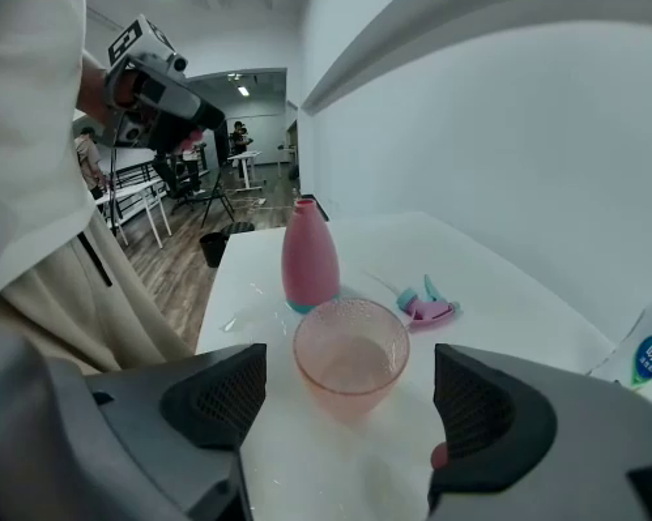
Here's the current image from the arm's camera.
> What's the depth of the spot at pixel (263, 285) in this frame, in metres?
Approx. 0.345 m
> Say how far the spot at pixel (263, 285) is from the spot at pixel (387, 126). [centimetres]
Approx. 93.8 cm
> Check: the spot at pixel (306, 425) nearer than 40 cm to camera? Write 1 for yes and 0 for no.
1
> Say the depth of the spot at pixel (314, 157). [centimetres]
Approx. 278.6 cm
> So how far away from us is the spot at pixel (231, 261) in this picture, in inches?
Approx. 16.2 in
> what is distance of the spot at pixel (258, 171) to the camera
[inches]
Approx. 185.2 in
